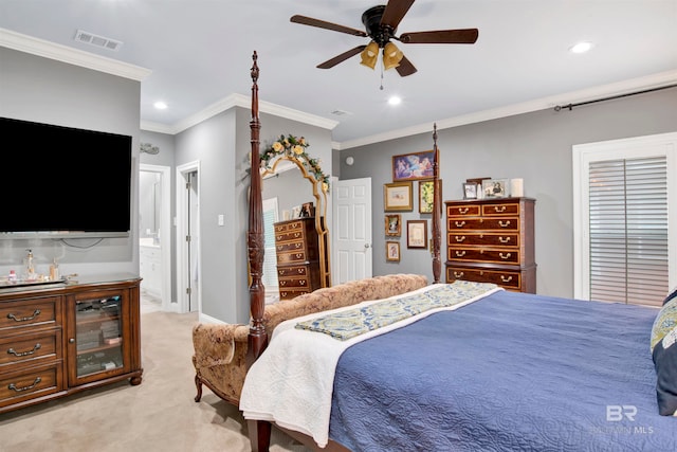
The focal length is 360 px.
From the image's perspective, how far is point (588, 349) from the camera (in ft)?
5.03

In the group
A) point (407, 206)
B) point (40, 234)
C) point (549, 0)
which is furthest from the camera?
point (407, 206)

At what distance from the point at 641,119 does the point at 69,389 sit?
18.0 ft

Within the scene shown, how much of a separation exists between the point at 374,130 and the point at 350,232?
1.62 metres

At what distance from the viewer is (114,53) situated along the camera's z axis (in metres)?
2.95

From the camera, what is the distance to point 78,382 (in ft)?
8.59

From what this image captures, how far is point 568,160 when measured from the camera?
4.00 m

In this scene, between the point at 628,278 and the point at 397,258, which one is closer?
the point at 628,278

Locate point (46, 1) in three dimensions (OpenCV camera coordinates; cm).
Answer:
(-186, -142, 228)

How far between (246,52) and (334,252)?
11.7 feet

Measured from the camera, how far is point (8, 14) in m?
2.42

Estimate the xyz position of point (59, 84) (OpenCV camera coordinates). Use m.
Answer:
(-2.26, -1.15, 2.91)

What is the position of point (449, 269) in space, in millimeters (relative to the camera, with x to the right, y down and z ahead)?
(1333, 523, 4336)

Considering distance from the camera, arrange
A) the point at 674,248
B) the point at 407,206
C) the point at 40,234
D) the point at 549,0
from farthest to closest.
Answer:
the point at 407,206 > the point at 674,248 > the point at 40,234 > the point at 549,0

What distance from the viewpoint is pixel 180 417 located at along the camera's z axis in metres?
2.42

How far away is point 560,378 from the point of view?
1.25 metres

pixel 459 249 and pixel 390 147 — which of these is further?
pixel 390 147

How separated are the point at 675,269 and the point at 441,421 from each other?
3566mm

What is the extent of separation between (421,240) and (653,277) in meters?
2.56

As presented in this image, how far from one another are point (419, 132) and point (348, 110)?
1287 mm

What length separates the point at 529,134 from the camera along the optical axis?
14.0 ft

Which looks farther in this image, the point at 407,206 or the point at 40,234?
the point at 407,206

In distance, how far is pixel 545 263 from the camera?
13.6 feet
